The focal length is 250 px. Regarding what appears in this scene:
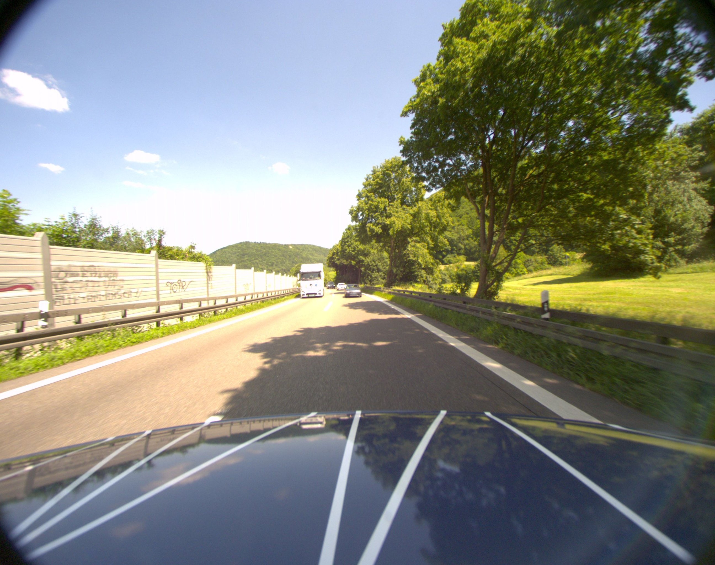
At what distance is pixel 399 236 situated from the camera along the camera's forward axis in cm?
3421

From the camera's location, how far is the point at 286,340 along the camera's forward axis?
25.0 feet

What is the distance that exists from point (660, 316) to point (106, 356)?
1985 centimetres

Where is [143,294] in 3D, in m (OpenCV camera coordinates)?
(-8.99, 0.37, 10.48)

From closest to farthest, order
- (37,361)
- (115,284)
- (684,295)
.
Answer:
(37,361), (115,284), (684,295)

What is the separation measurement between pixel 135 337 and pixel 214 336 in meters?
2.22

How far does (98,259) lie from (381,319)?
1045cm

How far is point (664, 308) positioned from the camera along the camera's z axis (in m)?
11.8

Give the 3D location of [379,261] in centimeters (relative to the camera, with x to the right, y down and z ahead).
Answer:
(477, -533, 5755)

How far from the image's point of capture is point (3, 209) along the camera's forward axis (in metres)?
8.57

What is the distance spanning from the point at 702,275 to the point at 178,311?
1379 inches

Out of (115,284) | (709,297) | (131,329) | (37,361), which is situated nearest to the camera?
(37,361)

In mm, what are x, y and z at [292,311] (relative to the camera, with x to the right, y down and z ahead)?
(-4238, 1639, 15965)

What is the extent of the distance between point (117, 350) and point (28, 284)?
9.49ft

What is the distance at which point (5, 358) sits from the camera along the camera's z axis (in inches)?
202

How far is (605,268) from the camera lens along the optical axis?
3021 centimetres

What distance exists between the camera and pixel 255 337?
27.2 ft

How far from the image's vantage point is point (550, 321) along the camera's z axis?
4.87 meters

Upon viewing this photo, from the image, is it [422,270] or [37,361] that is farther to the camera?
[422,270]

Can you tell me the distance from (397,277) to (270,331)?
27129 millimetres

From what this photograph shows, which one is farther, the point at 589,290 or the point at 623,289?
the point at 589,290

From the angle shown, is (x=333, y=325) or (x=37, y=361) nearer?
(x=37, y=361)

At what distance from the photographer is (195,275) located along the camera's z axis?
46.1ft
